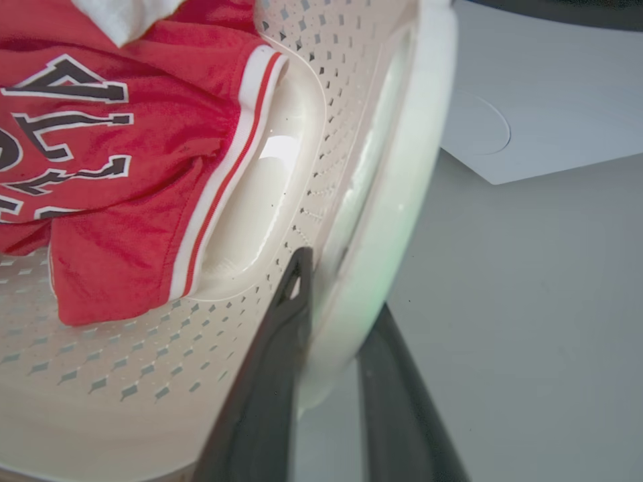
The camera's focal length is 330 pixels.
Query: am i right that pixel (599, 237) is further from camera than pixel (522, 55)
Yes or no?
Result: Yes.
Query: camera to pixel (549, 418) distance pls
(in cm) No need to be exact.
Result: Around 44 cm.
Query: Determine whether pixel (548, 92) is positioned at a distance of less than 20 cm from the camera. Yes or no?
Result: No.
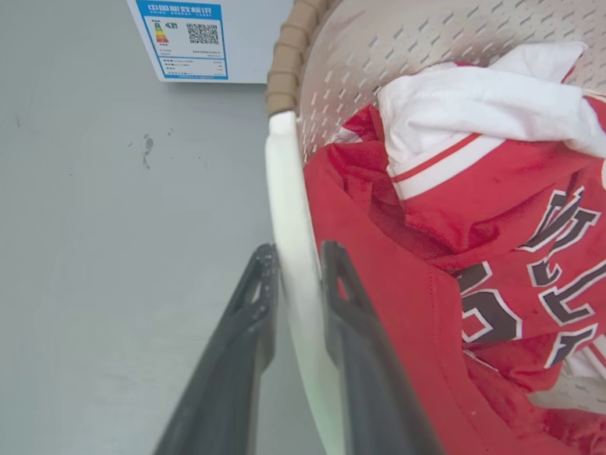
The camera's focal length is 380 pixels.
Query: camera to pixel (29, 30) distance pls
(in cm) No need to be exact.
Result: Around 48 cm.
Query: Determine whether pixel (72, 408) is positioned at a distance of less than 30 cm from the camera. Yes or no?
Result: No.
